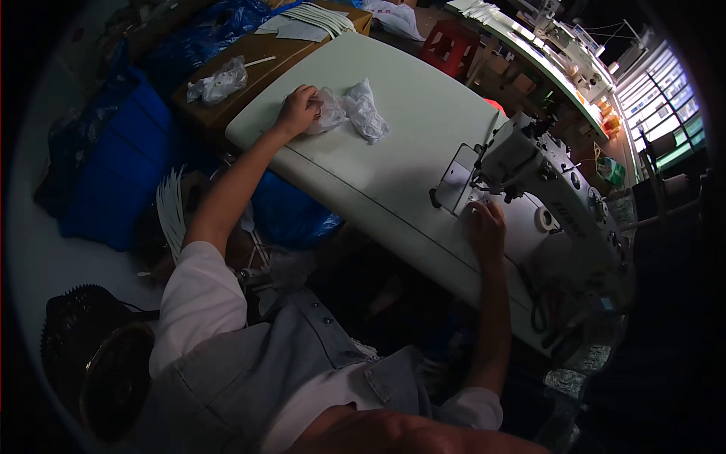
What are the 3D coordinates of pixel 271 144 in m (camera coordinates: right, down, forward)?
(-0.153, -0.141, 0.352)

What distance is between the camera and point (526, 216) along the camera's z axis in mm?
461

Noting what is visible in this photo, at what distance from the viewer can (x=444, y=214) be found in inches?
17.61

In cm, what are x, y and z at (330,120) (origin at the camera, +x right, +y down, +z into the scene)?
(-6.0, -20.4, 40.6)

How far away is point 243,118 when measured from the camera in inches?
17.87

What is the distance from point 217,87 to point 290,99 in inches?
20.44

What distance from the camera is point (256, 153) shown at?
13.21 inches

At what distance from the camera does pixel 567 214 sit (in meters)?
0.272

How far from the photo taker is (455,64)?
1160 mm

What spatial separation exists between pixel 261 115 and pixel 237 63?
37.4 cm

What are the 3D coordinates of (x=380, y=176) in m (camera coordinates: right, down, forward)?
(0.036, -0.102, 0.453)

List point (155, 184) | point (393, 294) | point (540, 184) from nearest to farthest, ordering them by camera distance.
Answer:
point (540, 184) → point (393, 294) → point (155, 184)

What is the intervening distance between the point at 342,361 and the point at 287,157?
391 mm

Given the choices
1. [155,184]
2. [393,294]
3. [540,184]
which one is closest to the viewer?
[540,184]

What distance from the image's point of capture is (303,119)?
1.243 feet

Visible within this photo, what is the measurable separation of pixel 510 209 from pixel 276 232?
0.976 metres

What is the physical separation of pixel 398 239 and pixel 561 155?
1.111ft

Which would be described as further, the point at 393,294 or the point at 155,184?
the point at 155,184

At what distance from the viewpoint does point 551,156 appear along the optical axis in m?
0.245

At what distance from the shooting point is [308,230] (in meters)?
1.047

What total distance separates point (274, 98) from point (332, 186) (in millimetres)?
278
